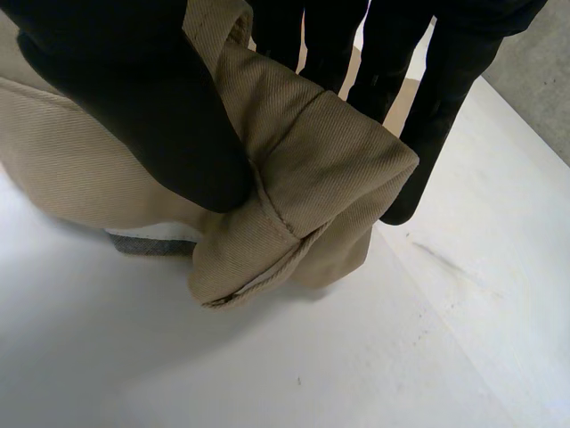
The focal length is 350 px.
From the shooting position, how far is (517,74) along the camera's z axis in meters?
0.584

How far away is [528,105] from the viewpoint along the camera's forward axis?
1.898 feet
